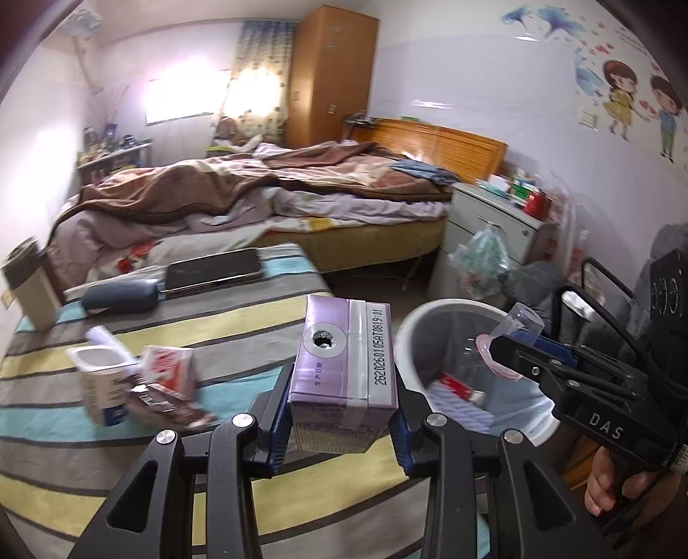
Which is nearer in depth, the spot at pixel (321, 351) or the spot at pixel (211, 307)? spot at pixel (321, 351)
Between the spot at pixel (256, 121) and the spot at pixel (558, 237), what's closest to the camera? spot at pixel (558, 237)
Find the distance between the spot at pixel (554, 293) and the camera. (in cm) 39.3
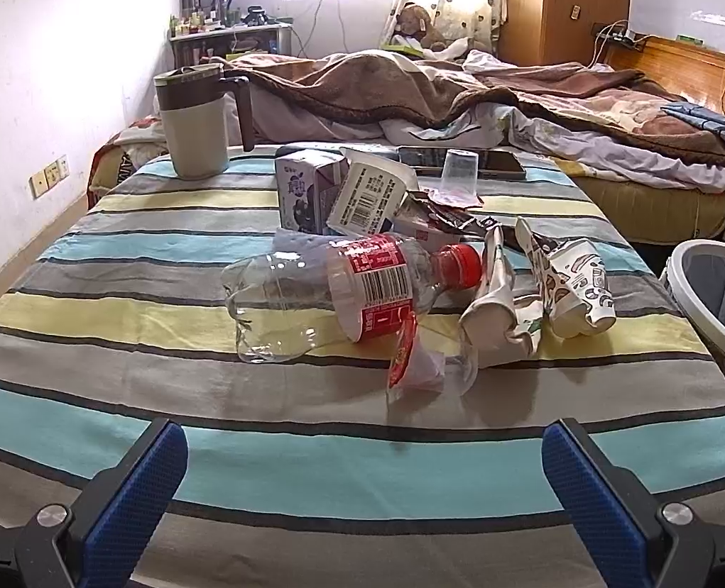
Which is nearer in depth, the spot at pixel (225, 39) or the spot at pixel (67, 122)? spot at pixel (67, 122)
Between the spot at pixel (312, 181) and the spot at pixel (669, 461), what's closest to the camera? spot at pixel (669, 461)
Find the distance between the spot at pixel (454, 20) and the camera. (in cm) 247.7
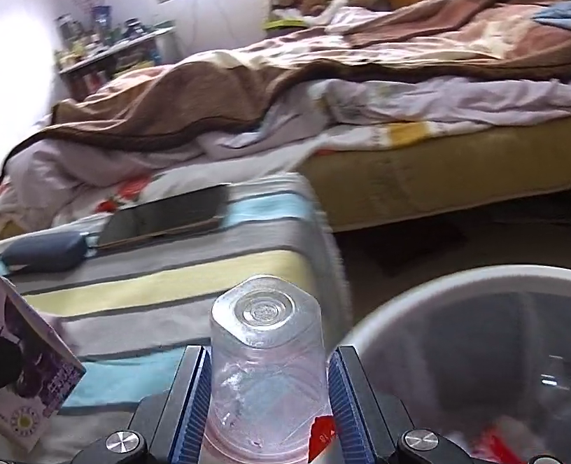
Which is nearer in depth, the spot at pixel (370, 131) or the spot at pixel (418, 5)? spot at pixel (370, 131)
Between the spot at pixel (215, 218) and the spot at pixel (315, 140), what's closest to the camera? spot at pixel (215, 218)
Find the distance between the spot at pixel (401, 378) and the camera. (in cm) 26.9
